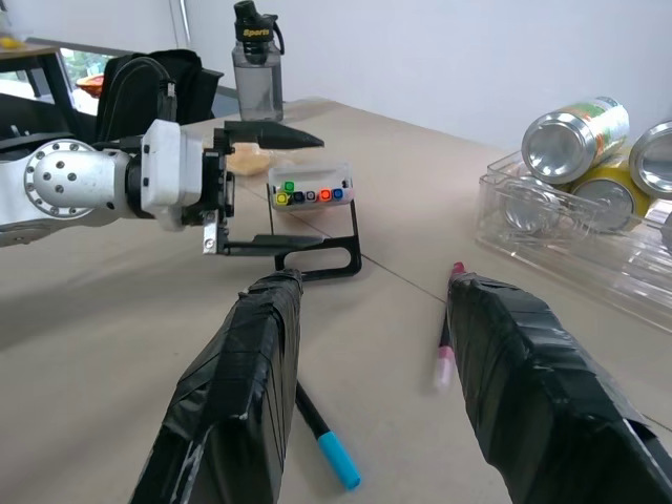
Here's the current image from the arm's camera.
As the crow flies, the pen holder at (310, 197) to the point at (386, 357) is 0.155m.
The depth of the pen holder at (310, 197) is 0.370m.
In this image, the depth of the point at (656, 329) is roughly 0.319m.
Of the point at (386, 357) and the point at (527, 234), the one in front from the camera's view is the point at (386, 357).
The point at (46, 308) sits 0.348m from the camera.
